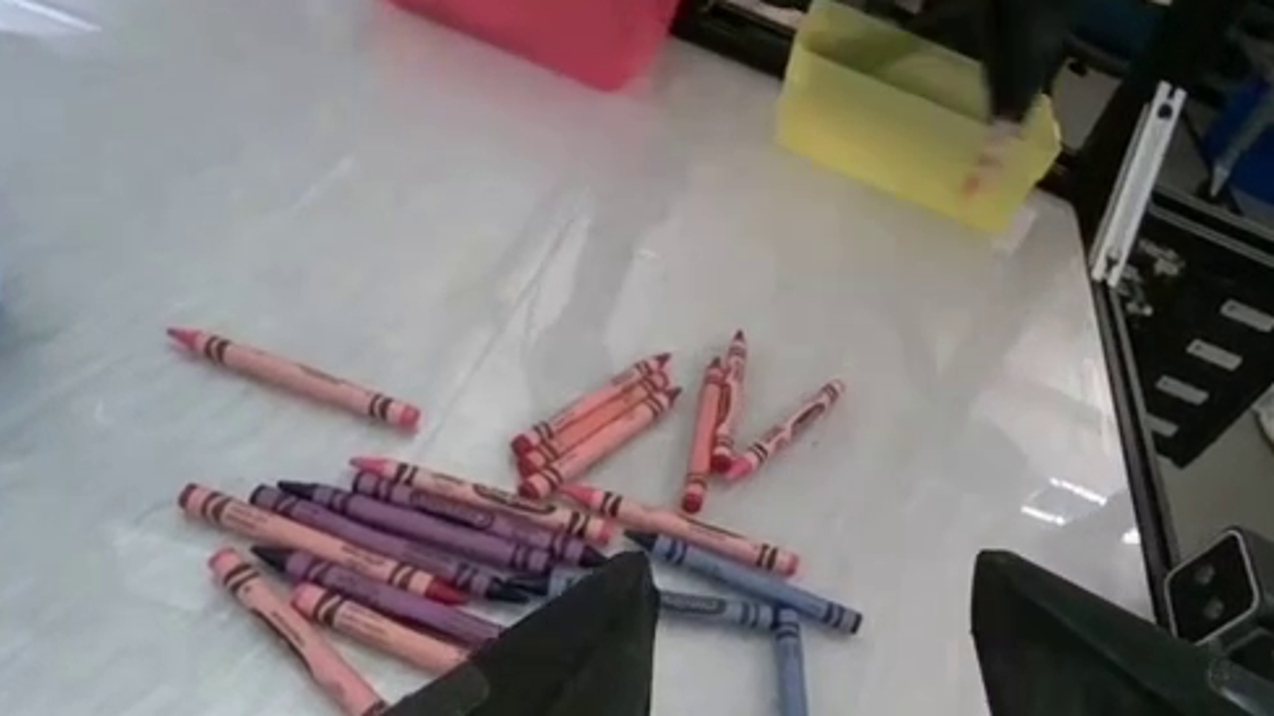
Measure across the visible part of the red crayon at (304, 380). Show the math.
Real span ≈ 9.3 cm
Endpoints: (172, 336), (419, 418)
Apparent span = √((419 - 172)² + (418 - 336)²) = 260 px
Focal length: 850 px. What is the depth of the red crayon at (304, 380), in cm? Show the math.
Distance = focal length × real span / apparent span = 850 × 9.3 / 260 = 30.4 cm
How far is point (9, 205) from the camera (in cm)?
32.4
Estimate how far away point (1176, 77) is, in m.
0.617
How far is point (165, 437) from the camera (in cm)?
27.7
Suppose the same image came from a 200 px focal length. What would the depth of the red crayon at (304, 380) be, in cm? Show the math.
Distance = focal length × real span / apparent span = 200 × 9.3 / 260 = 7.2 cm
